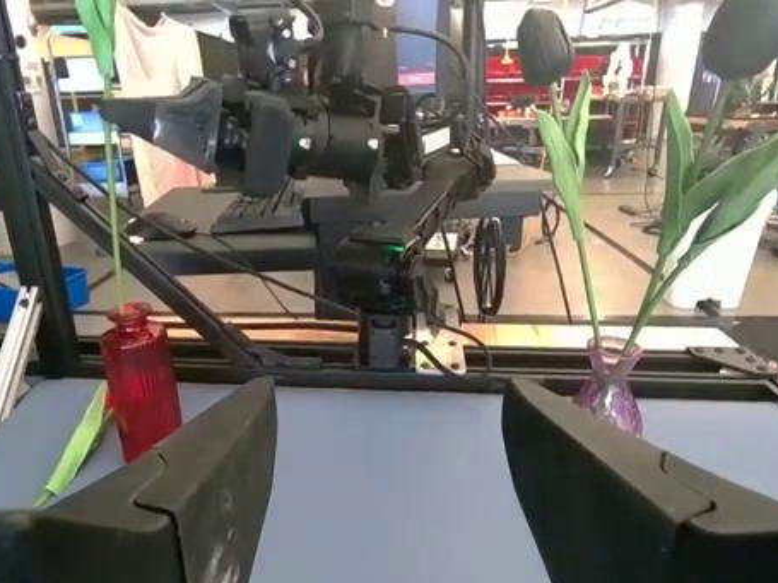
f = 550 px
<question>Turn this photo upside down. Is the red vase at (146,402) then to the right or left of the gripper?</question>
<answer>right</answer>
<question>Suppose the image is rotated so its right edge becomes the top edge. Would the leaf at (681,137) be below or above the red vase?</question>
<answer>above</answer>
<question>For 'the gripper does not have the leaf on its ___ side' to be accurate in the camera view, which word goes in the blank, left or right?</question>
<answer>left</answer>
